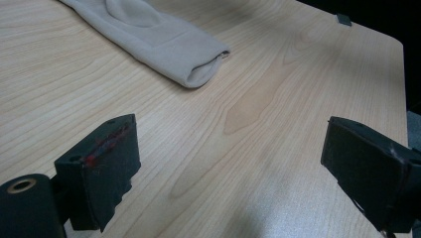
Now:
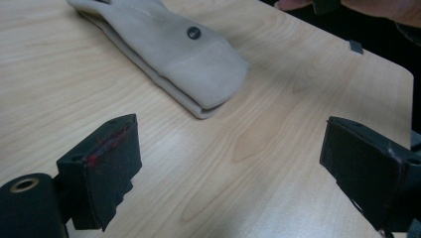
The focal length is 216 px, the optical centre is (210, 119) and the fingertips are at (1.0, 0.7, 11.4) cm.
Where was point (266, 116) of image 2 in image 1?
[257, 88]
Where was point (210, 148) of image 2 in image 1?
[198, 121]
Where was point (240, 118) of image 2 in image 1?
[230, 90]
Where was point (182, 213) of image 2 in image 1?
[171, 189]
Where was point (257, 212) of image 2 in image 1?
[254, 183]
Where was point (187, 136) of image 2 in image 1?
[173, 111]
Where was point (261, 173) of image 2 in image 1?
[255, 143]
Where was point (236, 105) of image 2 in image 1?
[225, 78]
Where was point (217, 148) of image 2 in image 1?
[207, 121]
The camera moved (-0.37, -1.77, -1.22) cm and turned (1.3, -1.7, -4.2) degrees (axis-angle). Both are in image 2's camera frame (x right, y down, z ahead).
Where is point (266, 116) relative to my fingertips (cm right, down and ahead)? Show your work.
Same point in image 1: (257, 88)
Lens distortion: small
Corrected for the turn = (257, 88) rotated by (-1.3, 1.7, 4.2) degrees = (266, 97)
Parallax in y = 97 - 116 = -19 px
Pixels from centre = 97 - 119 = -22 px
Depth = (focal length · move down - pixels from centre · move ahead) / parallax = (216 · (-1.77) - (-22) · (-1.22)) / (-19) = (-382.32 - 26.84) / (-19) = -409.16 / (-19) = 21.5 cm
Right of the camera = (x - centre x) · depth / focal length = (266 - 210) · 21.5 / 216 = 5.6 cm
Down from the camera = (y - centre y) · depth / focal length = (116 - 119) · 21.5 / 216 = -0.3 cm
Offset = (right, down, depth) - fingertips = (5.6, -0.3, 21.5) - (1.0, 0.7, 11.4) = (4.6, -1.0, 10.1) cm
Between the fingers? no
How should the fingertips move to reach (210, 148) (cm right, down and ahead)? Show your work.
Same point in image 1: (198, 121)
Lens distortion: small
Corrected for the turn = (198, 121) rotated by (-1.3, 1.7, 4.2) degrees = (204, 125)
Parallax in y = 125 - 148 = -23 px
Pixels from centre = 125 - 119 = 6 px
Depth = (focal length · move down - pixels from centre · move ahead) / parallax = (216 · (-1.77) - 6 · (-1.22)) / (-23) = (-382.32 - (-7.32)) / (-23) = -375 / (-23) = 16.3 cm
Right of the camera = (x - centre x) · depth / focal length = (210 - 210) · 16.3 / 216 = 0.0 cm
Down from the camera = (y - centre y) · depth / focal length = (148 - 119) · 16.3 / 216 = 2.2 cm
Offset = (right, down, depth) - fingertips = (0.0, 2.2, 16.3) - (1.0, 0.7, 11.4) = (-1.0, 1.5, 4.9) cm
Between the fingers? no
